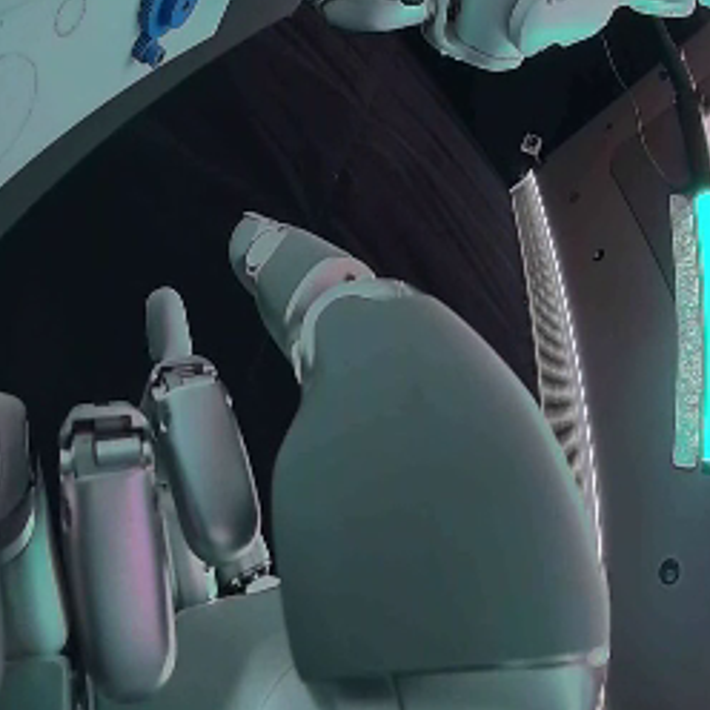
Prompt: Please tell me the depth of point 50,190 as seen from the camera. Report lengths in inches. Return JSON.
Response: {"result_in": 10.3}

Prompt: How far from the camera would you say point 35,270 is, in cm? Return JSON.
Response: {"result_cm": 24.5}

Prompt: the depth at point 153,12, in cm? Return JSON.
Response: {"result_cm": 20.6}

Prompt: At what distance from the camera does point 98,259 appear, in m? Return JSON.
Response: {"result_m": 0.300}

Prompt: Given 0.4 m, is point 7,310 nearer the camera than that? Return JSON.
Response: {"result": true}

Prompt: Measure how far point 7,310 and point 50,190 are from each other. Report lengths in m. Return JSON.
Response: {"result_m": 0.101}

